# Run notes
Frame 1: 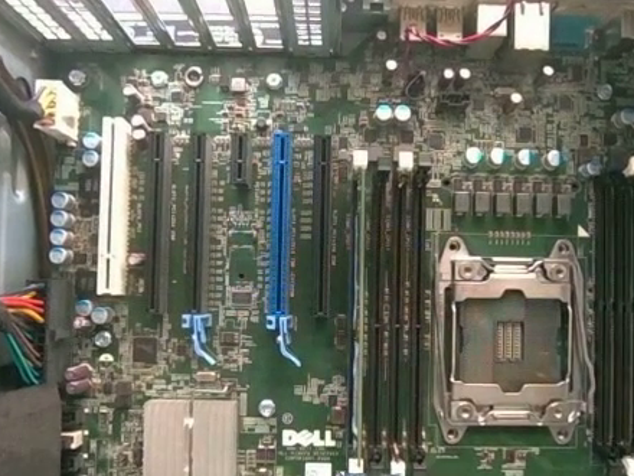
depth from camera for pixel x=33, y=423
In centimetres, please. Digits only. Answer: 23.9
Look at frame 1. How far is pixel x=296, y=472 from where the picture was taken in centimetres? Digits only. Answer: 28.0
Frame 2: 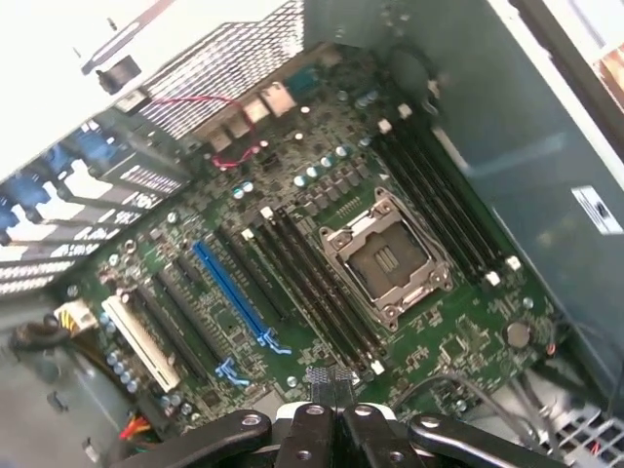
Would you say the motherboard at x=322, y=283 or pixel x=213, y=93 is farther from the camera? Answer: motherboard at x=322, y=283
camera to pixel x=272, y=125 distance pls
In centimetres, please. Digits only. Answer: 31.8
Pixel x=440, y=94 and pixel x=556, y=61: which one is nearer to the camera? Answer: pixel x=556, y=61
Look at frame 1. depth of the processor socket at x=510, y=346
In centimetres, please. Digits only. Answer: 28.2
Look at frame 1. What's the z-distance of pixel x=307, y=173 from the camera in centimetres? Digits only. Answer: 29.7
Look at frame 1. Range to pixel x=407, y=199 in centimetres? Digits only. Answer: 29.1
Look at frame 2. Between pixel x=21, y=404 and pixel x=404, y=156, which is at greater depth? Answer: pixel x=404, y=156
